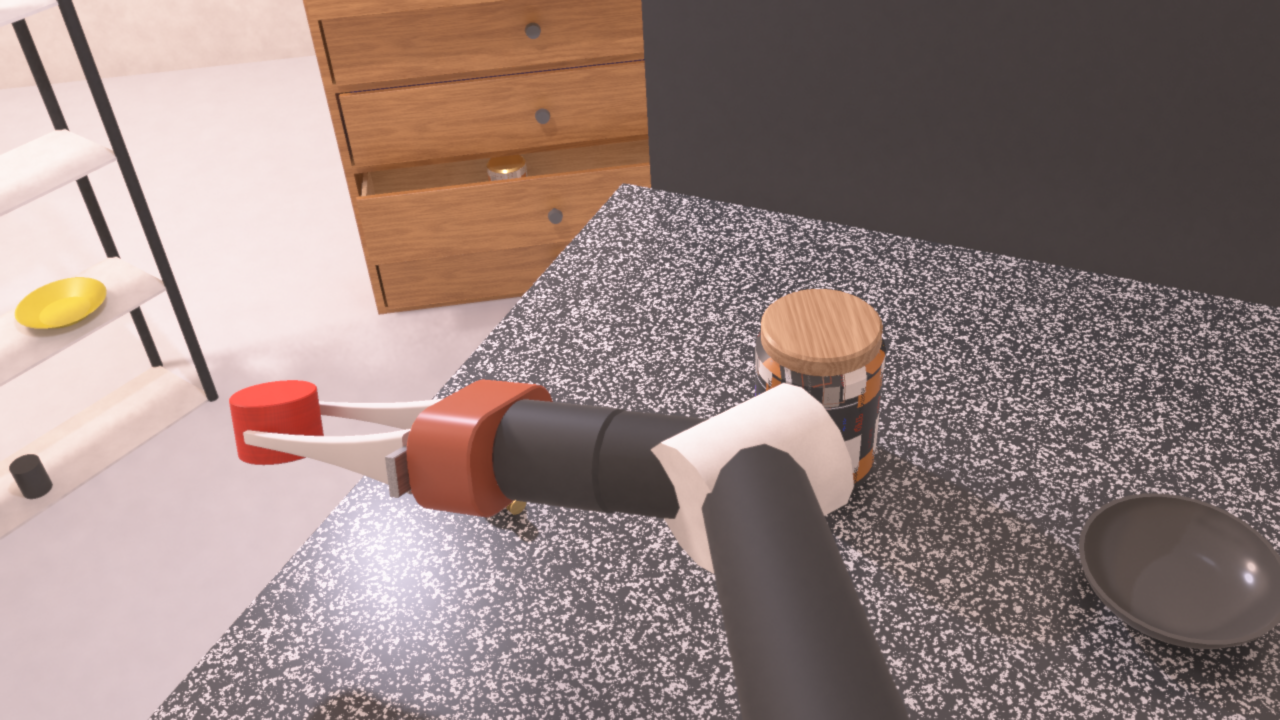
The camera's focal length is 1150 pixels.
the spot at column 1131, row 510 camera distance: 75.1 cm.
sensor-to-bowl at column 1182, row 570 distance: 73.3 cm.
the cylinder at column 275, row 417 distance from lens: 66.5 cm.
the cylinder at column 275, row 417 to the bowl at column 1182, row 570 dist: 56.7 cm.
